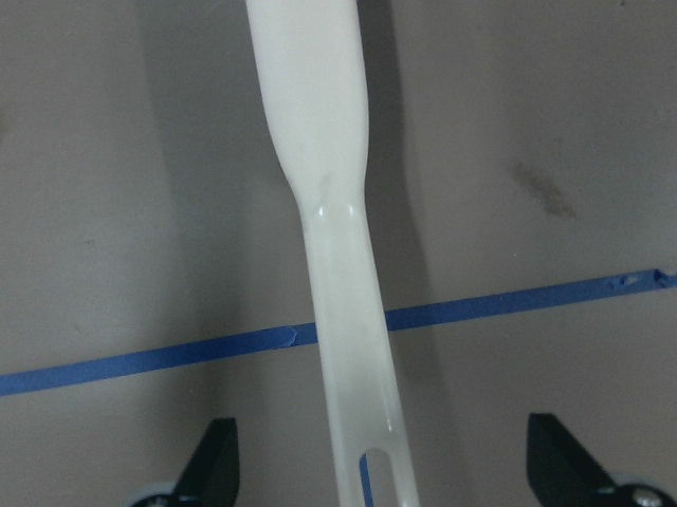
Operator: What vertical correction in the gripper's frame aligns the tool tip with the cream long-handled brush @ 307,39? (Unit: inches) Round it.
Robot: up: 5 in
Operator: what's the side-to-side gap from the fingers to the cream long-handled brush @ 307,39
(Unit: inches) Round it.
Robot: left: 1 in
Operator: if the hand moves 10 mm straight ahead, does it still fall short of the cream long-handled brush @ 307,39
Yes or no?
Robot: yes
